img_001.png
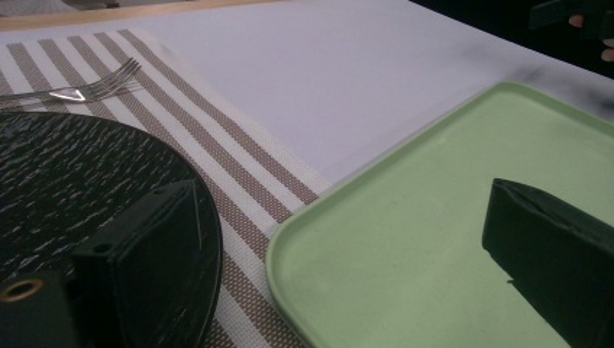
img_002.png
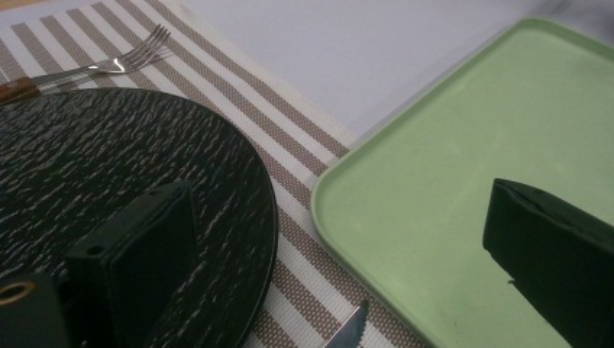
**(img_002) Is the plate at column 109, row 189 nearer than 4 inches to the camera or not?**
No.

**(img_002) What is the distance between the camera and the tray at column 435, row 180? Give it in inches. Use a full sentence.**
The range from the camera to the tray at column 435, row 180 is 8.4 inches.

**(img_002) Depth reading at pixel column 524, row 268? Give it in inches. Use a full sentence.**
The estimated depth of pixel column 524, row 268 from the camera is 2.8 inches.

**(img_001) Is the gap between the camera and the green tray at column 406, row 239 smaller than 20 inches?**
Yes.

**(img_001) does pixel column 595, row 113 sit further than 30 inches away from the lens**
No.

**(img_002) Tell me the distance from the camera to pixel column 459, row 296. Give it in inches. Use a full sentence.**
The estimated depth of pixel column 459, row 296 from the camera is 6.7 inches.

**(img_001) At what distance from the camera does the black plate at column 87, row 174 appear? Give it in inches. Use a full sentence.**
Seen from the camera, the black plate at column 87, row 174 lies at a depth of 6.7 inches.

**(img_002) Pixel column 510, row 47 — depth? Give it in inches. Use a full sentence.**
The camera depth at pixel column 510, row 47 is 13.0 inches.

